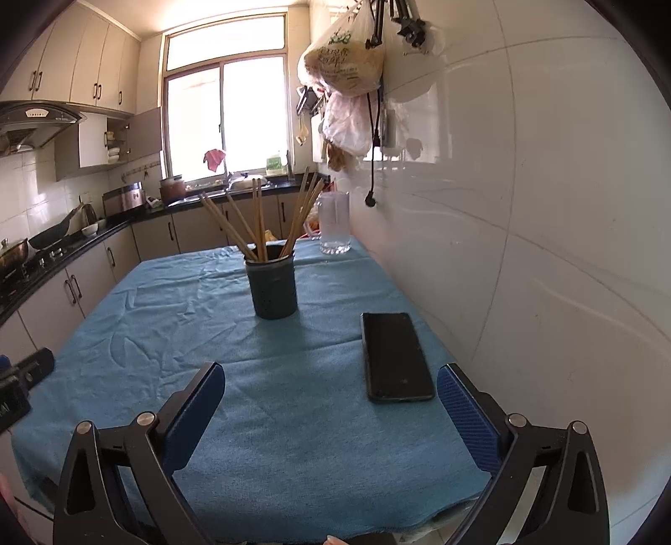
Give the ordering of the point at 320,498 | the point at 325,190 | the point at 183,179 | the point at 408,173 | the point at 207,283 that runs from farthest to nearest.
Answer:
1. the point at 183,179
2. the point at 325,190
3. the point at 408,173
4. the point at 207,283
5. the point at 320,498

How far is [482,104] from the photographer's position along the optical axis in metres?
0.278

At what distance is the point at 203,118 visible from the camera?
164.4cm

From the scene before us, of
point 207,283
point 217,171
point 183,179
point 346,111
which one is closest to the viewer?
point 207,283

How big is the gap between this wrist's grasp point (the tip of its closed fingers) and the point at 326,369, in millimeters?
182

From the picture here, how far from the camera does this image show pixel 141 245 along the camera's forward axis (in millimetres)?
1449

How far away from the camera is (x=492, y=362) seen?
1.221 feet

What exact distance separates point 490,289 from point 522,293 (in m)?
0.074

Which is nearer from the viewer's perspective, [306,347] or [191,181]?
[306,347]

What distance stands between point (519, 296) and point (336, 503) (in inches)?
13.84

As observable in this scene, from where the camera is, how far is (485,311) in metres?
0.390

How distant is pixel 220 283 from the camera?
0.520m

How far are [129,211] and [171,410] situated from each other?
6.541ft

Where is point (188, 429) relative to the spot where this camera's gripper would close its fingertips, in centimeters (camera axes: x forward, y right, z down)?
(-6.0, -5.0, 1.1)

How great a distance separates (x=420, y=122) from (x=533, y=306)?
1.480ft

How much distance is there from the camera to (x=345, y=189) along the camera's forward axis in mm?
1190

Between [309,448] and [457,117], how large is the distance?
542 mm

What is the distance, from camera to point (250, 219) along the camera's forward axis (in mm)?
1563

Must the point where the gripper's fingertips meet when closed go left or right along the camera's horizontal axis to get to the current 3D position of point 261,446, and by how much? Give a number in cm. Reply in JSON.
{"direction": "left", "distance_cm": 6.7}

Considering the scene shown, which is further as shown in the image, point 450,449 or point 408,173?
point 408,173

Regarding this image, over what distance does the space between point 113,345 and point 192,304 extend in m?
0.181

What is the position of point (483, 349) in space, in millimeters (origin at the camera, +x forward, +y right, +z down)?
(397, 275, 107)

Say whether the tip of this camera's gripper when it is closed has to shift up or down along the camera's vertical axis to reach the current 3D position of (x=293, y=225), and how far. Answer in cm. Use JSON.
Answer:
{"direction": "up", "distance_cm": 13.3}

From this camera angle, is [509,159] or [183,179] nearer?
[509,159]

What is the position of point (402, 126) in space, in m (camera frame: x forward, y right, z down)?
(0.546, 0.185, -0.419)

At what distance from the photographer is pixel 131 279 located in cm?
56.4

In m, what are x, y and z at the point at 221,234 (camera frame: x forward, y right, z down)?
(1.567, -0.720, -0.363)
